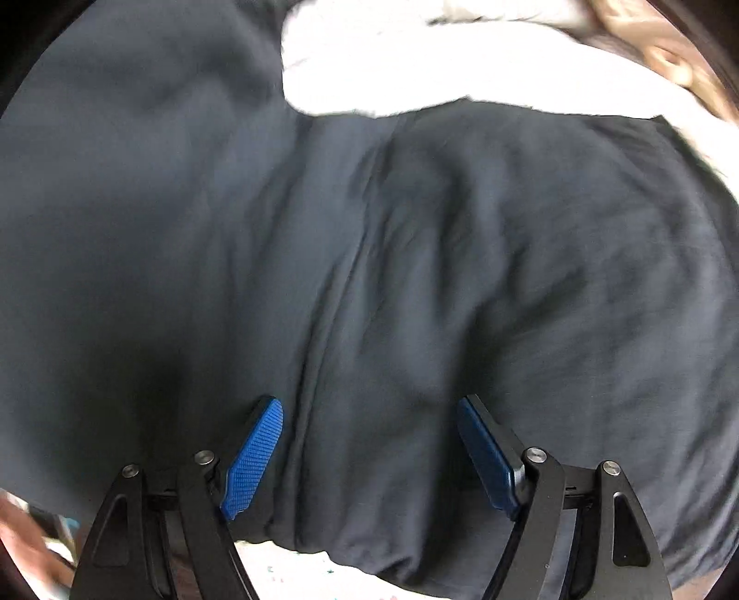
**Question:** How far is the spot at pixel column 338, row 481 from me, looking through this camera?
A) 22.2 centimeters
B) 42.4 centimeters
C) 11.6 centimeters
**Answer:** C)

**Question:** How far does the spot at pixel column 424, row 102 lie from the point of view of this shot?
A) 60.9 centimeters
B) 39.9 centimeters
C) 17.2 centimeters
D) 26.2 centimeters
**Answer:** D)

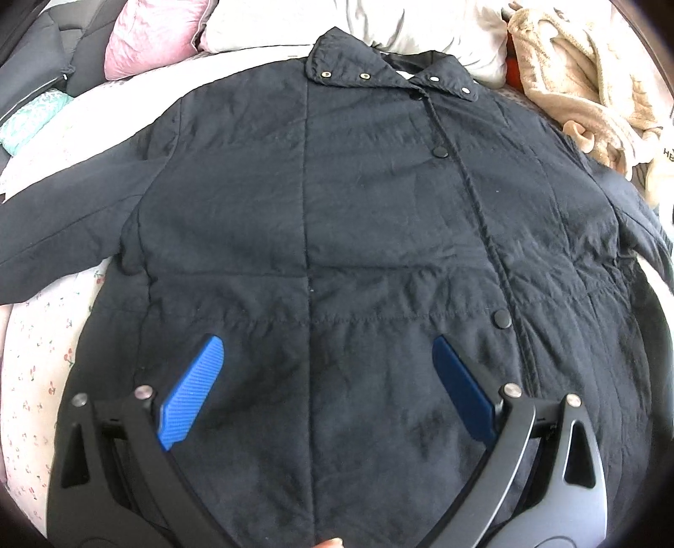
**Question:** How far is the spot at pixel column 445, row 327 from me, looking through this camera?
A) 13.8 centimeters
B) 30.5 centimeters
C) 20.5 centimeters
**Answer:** A)

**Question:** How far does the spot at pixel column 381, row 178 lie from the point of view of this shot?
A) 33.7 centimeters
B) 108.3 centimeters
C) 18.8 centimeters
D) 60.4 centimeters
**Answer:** C)

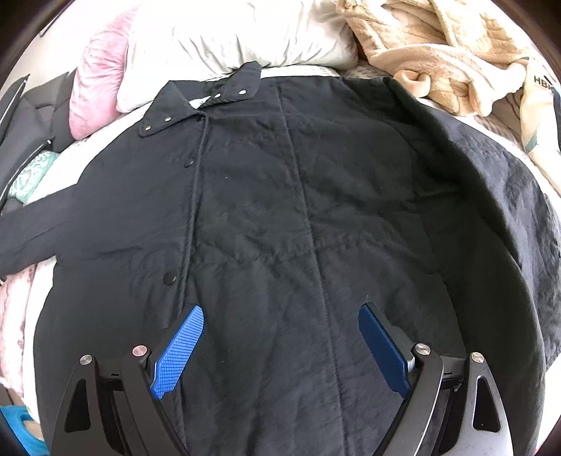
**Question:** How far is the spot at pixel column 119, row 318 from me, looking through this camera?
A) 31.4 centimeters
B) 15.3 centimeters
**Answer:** B)

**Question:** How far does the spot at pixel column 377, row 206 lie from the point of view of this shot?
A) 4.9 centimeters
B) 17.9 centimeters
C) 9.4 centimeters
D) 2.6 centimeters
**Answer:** B)

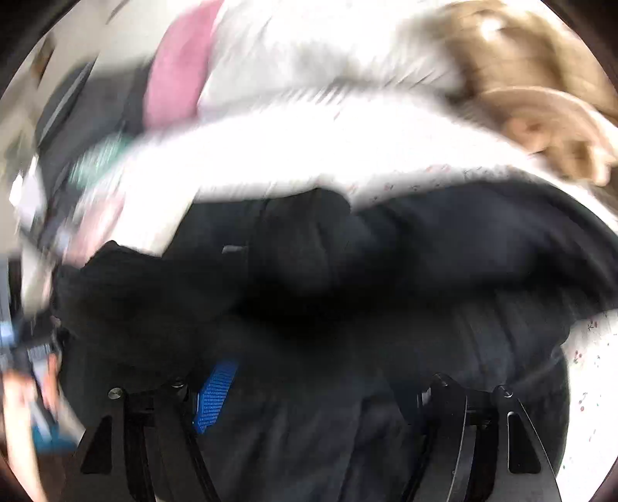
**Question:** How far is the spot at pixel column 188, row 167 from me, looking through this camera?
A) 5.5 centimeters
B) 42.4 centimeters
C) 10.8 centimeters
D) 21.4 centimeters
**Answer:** B)

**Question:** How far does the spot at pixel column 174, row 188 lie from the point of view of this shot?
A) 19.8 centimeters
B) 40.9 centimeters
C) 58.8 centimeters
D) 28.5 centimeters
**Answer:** B)

